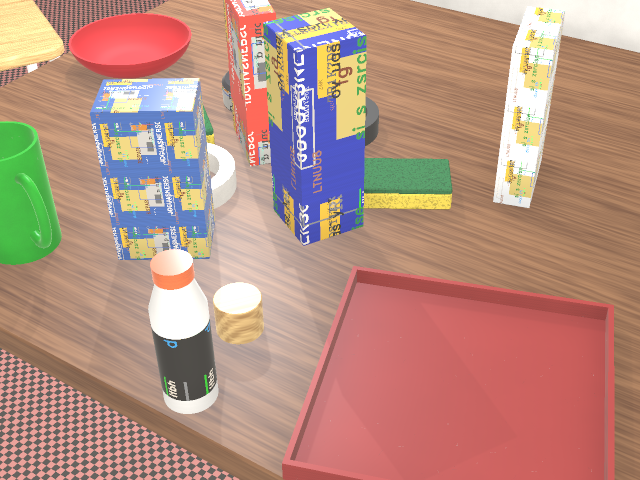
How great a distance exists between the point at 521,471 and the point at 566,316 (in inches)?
7.02

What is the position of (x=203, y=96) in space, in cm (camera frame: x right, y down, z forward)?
(-14.5, -17.9, 110.8)

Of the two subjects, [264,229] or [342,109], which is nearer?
[342,109]

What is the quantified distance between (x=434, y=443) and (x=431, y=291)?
17.1cm

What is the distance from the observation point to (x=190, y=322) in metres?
0.64

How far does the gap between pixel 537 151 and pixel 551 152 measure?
0.14 m

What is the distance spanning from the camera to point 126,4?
344.4 centimetres

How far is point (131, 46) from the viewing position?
1.21 meters

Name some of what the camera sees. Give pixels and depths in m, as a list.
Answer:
- mug (25, 198): 0.812 m

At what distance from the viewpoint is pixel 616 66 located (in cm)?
115.5

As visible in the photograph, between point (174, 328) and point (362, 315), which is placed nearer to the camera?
point (174, 328)

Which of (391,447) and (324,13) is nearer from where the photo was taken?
(391,447)

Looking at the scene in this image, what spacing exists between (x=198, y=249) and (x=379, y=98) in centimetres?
36.6

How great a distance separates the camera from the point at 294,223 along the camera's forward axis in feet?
2.85

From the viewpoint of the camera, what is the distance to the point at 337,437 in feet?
2.20

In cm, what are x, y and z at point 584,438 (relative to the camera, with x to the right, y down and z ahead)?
(19.8, 14.9, 66.7)

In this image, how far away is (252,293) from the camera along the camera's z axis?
2.480 feet

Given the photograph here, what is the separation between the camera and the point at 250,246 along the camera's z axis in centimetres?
86.5
